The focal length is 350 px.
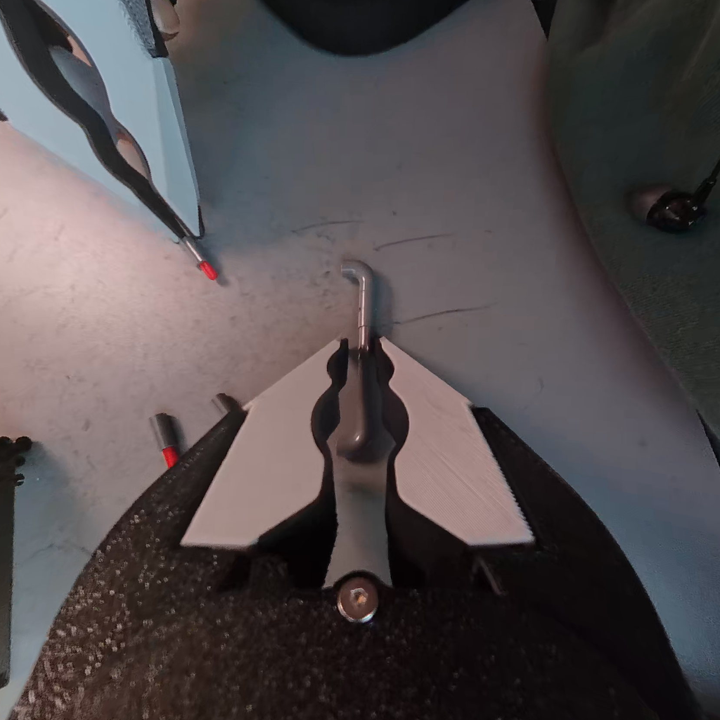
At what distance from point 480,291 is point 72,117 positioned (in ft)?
0.56

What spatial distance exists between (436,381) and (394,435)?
0.02m

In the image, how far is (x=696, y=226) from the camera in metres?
0.11

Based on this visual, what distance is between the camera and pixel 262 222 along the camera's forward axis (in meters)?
0.18

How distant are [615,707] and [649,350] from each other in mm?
142

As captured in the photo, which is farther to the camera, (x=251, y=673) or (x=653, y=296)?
(x=653, y=296)

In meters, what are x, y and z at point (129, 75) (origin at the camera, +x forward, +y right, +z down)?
(0.130, -0.080, -0.098)

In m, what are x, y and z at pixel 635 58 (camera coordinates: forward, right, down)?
(0.127, 0.098, -0.106)

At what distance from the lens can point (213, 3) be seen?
0.675 feet

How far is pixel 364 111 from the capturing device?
18.1 cm

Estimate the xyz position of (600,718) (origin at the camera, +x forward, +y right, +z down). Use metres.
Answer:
(0.038, 0.029, 0.043)

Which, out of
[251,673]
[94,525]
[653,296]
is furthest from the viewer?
[94,525]

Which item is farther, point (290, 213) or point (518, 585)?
point (290, 213)

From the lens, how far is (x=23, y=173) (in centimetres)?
20.0

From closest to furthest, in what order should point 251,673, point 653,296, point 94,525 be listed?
1. point 251,673
2. point 653,296
3. point 94,525

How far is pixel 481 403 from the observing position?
0.14 metres

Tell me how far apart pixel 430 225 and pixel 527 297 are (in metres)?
0.06

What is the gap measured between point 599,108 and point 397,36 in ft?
0.34

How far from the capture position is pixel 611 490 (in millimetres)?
132

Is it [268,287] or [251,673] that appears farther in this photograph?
[268,287]

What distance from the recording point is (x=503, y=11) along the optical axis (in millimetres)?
181

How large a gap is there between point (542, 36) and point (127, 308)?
0.791 feet

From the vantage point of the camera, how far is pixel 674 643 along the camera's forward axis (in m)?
0.12
